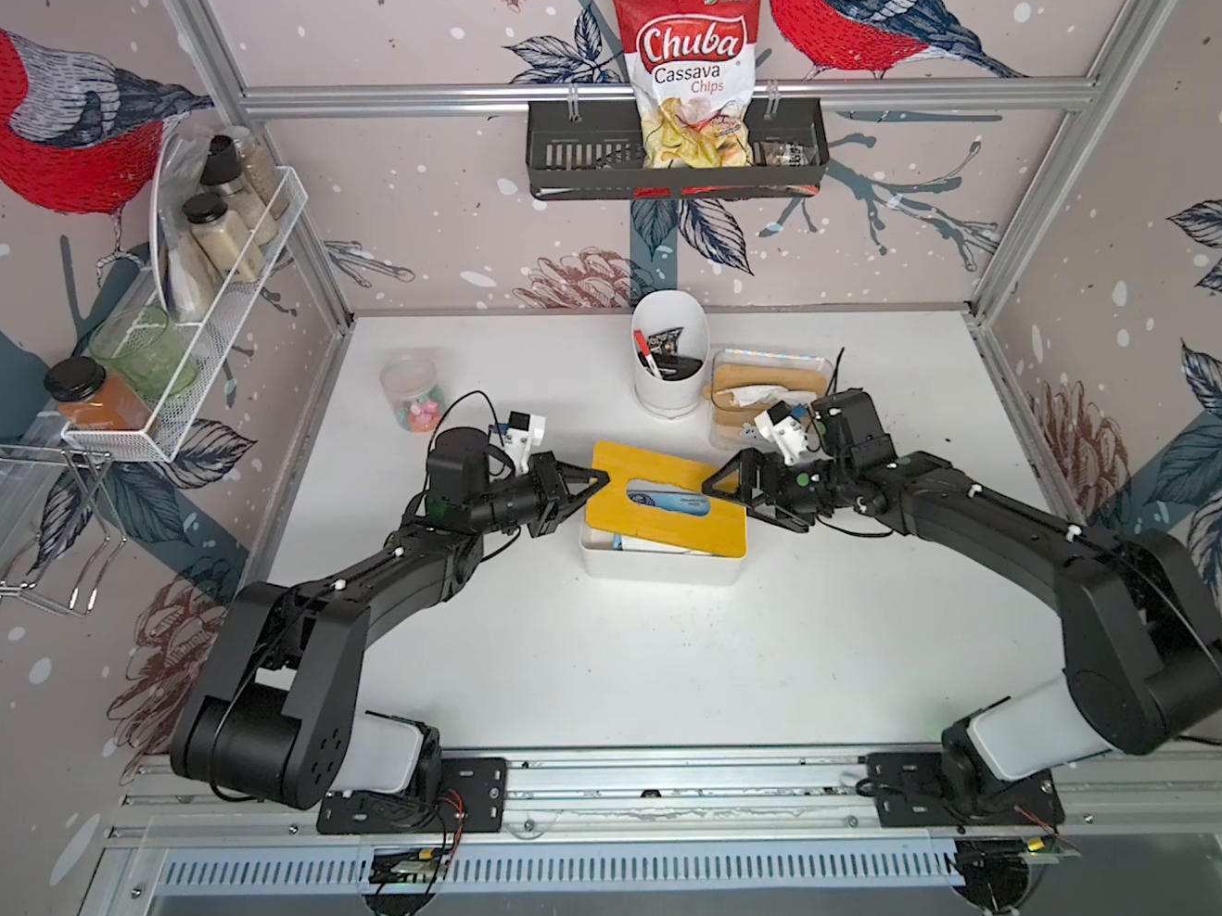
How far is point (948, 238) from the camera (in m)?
1.208
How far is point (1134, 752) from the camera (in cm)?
45.0
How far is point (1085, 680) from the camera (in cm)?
47.1
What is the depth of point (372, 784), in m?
0.579
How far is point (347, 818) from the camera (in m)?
0.732
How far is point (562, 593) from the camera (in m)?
0.901
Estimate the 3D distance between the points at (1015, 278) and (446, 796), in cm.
117.5
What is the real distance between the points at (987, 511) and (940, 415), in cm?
55.9
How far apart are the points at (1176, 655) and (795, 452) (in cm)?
41.5
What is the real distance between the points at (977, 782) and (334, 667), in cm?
61.7
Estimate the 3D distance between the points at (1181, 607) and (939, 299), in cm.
89.2
